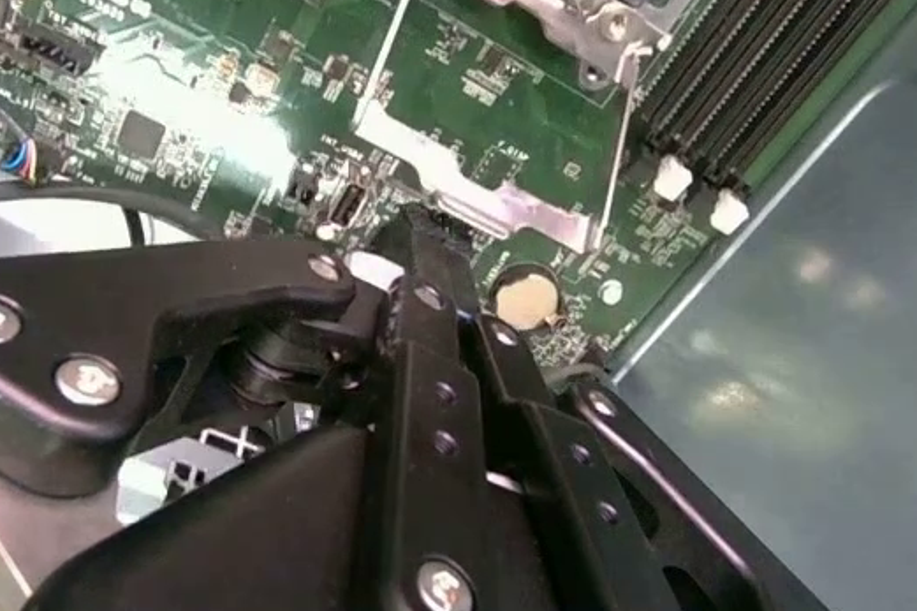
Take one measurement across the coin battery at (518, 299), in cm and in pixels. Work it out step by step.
Actual size ≈ 2.1 cm
Endpoints: (491, 299), (560, 299)
Size in pixels = 560 - 491 = 69 px
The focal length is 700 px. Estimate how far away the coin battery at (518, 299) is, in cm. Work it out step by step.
Depth = focal length · actual size / size in pixels = 700 · 2.1 / 69 = 21.3 cm
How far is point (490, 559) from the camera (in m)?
0.07
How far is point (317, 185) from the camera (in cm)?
20.0
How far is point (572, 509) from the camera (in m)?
0.08
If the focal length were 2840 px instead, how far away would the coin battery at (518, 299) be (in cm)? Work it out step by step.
Depth = focal length · actual size / size in pixels = 2840 · 2.1 / 69 = 86.4 cm
